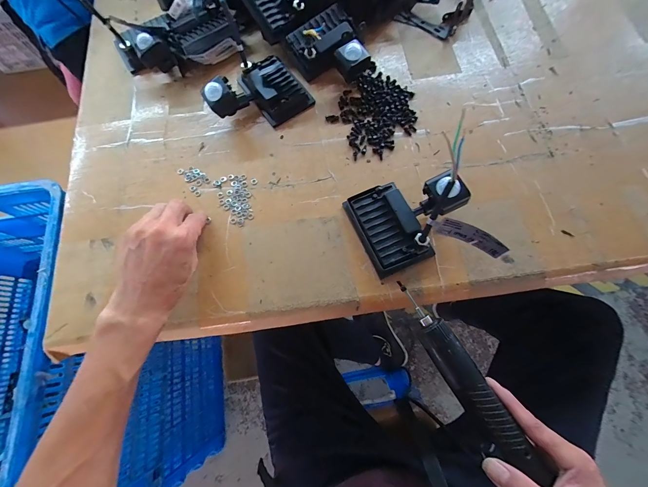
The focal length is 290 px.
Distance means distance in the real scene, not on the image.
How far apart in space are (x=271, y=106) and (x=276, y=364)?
0.412 m

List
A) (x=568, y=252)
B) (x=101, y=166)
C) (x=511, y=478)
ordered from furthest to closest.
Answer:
1. (x=101, y=166)
2. (x=568, y=252)
3. (x=511, y=478)

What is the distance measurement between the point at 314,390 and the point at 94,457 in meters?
0.312

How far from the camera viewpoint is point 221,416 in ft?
3.298

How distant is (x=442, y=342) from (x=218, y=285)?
261mm

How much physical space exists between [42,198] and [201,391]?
0.706 m

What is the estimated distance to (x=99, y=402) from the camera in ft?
0.836

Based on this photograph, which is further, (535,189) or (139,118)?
(139,118)

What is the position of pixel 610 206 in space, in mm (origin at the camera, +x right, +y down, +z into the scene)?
(363, -47, 368)

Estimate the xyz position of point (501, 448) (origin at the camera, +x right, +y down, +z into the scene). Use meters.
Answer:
(0.167, 0.192, 0.273)

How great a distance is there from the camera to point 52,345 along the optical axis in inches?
13.65

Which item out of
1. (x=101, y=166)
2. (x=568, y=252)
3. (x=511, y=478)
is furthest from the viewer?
(x=101, y=166)

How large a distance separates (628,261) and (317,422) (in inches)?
18.62

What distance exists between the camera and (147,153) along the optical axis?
1.376 ft

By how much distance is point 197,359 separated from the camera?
3.048ft

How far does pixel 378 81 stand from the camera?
0.431 meters

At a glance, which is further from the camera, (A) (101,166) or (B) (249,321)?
(A) (101,166)

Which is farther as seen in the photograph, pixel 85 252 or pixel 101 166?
pixel 101 166

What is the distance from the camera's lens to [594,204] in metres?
0.372

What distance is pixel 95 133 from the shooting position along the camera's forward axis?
43.0cm

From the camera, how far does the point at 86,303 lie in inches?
14.07

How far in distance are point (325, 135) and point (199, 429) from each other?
0.944m

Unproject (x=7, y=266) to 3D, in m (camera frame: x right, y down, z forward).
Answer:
(-0.793, 0.057, 0.726)
